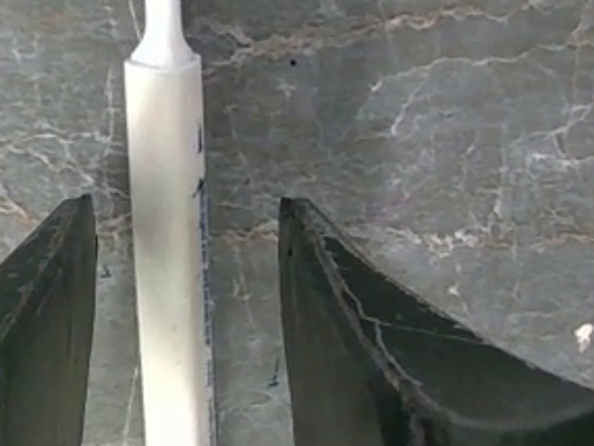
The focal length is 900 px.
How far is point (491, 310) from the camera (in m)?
0.168
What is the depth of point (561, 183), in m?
0.160
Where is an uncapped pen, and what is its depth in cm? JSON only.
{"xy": [171, 279], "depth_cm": 15.7}
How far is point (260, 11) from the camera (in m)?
0.149
